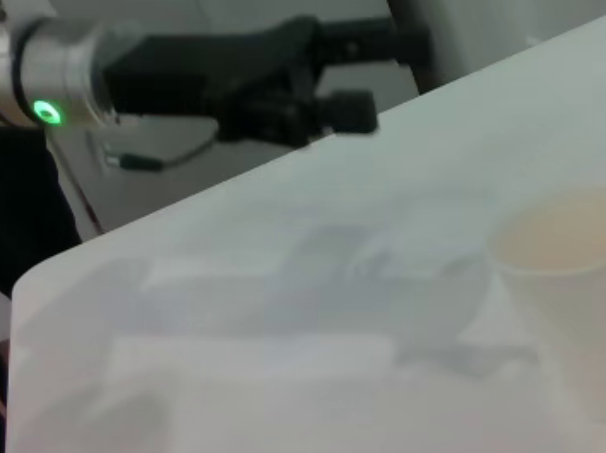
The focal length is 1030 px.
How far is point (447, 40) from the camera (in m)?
2.304
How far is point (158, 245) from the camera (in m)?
0.747
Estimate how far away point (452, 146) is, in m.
0.749
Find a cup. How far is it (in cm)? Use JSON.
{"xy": [588, 288], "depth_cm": 41.2}
